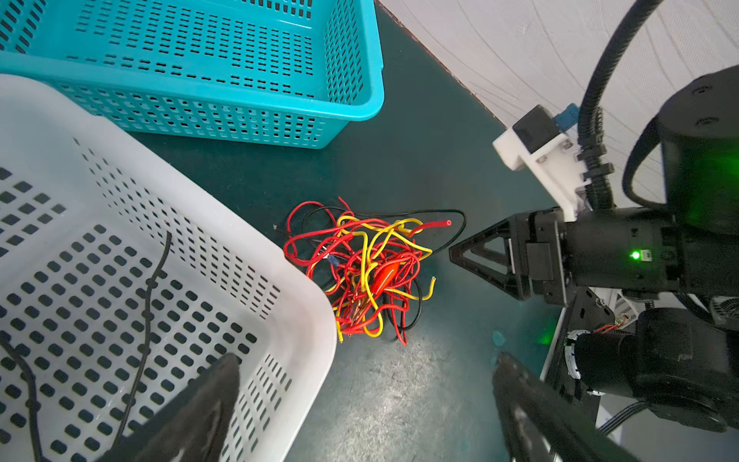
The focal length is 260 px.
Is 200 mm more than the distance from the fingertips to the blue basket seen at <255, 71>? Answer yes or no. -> No.
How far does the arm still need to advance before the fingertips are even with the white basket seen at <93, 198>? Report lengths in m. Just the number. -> 0.139
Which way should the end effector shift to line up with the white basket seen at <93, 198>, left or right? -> left
